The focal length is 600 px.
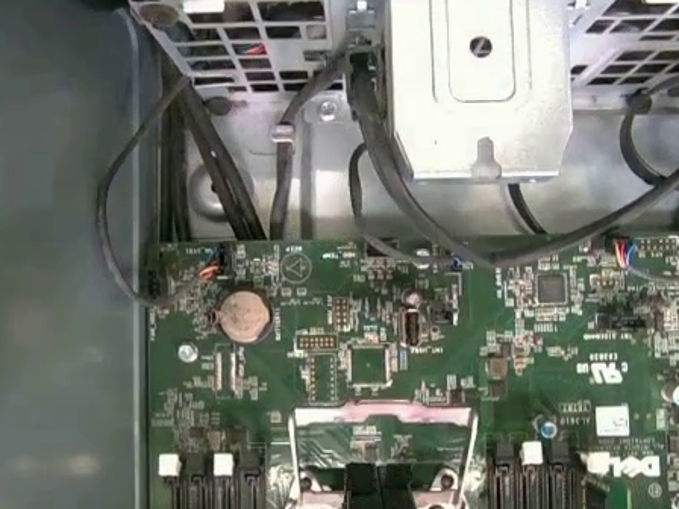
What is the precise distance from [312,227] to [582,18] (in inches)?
5.05

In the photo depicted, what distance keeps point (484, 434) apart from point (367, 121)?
0.445 feet

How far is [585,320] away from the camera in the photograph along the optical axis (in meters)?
0.239

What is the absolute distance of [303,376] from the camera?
0.786 feet

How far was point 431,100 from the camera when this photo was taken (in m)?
0.162

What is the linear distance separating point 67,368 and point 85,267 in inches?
1.31

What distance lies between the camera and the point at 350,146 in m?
0.258

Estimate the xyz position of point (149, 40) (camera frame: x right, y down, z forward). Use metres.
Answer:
(-0.077, -0.087, 0.244)

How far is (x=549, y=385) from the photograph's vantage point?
0.238m

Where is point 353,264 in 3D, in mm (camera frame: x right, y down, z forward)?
(6, 4, 241)

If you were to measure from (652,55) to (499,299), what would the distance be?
0.106 m

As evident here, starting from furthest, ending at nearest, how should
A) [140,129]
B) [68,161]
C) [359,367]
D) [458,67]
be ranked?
[359,367]
[140,129]
[68,161]
[458,67]

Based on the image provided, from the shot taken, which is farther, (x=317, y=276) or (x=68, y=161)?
(x=317, y=276)

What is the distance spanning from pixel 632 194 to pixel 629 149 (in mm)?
33

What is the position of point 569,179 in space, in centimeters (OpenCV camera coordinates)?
(9.8, -3.2, 25.6)

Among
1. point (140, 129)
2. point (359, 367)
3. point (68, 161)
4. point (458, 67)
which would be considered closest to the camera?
point (458, 67)

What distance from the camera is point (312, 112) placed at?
257 mm

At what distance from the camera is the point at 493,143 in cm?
16.1

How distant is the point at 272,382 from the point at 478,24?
0.151 m

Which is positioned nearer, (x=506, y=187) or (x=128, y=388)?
(x=128, y=388)

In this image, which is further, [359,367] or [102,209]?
[359,367]

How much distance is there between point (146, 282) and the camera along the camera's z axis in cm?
23.7

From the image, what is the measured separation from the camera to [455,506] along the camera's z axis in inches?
9.01
